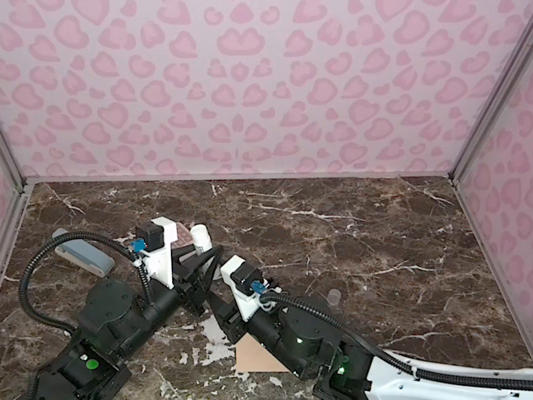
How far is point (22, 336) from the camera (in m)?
0.951
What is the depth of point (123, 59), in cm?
101.0
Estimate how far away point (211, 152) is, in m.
1.212
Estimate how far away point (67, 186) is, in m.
1.228
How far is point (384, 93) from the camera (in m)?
1.079
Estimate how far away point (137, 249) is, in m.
0.586
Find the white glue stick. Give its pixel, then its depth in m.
(202, 240), 0.664 m
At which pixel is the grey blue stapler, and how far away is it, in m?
(85, 254), 1.027 m
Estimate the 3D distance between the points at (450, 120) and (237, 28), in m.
0.587
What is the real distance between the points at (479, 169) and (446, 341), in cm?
50.3
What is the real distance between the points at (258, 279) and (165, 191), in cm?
66.2
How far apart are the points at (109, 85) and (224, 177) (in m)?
0.375
